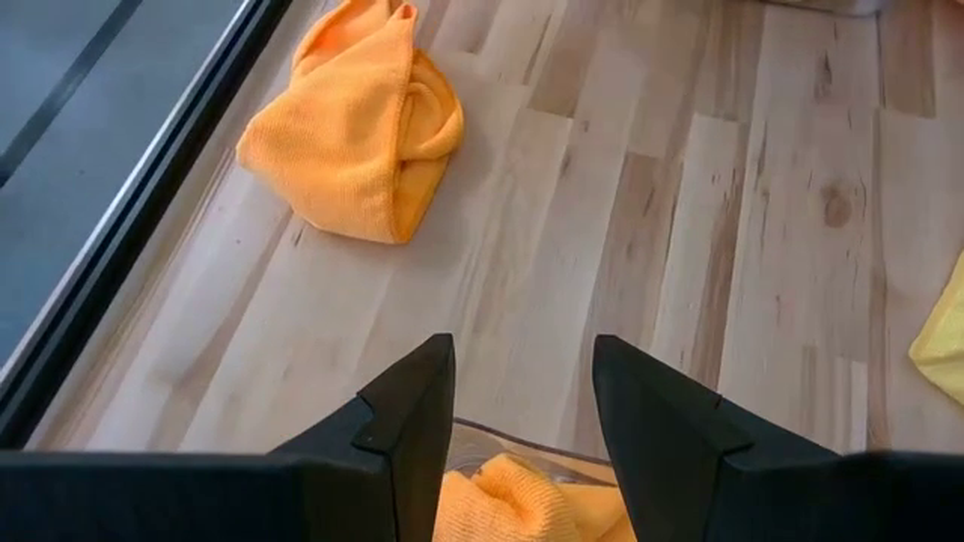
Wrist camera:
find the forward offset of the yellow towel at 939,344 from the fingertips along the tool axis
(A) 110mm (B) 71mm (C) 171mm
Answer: (C)
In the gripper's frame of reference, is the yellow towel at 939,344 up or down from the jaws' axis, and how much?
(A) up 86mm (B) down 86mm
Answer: (B)
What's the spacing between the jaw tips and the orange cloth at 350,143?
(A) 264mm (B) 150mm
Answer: (A)
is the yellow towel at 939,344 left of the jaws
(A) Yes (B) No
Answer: (B)
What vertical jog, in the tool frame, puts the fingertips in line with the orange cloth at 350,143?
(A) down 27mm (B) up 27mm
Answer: (B)
